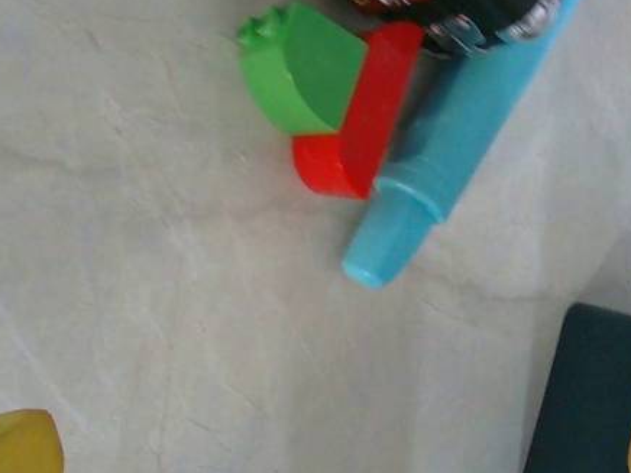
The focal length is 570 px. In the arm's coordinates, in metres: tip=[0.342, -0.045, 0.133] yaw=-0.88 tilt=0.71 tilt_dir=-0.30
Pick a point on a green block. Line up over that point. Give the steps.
Green block: at (304, 64)
Where the gripper would land: (137, 309)
Error right in the picture ≈ 0.043 m
Error up in the picture ≈ 0.077 m
Picture right, in the arm's axes = (cos(yaw), sin(yaw)) = (cos(-0.88), sin(-0.88)) = (0.637, -0.771)
Picture up, in the arm's axes = (-sin(yaw), cos(yaw)) = (0.771, 0.637)
Move = error right × picture right + error up × picture up = 0.043 × (0.637, -0.771) + 0.077 × (0.771, 0.637) = (0.087, 0.016) m
Goal = tip + move = (0.342, -0.045) + (0.087, 0.016) = (0.429, -0.029) m
Distance to move = √(0.087² + 0.016²) = 0.088 m
Already lined up (within 0.02 m)? 0.088 ≥ 0.02, so no
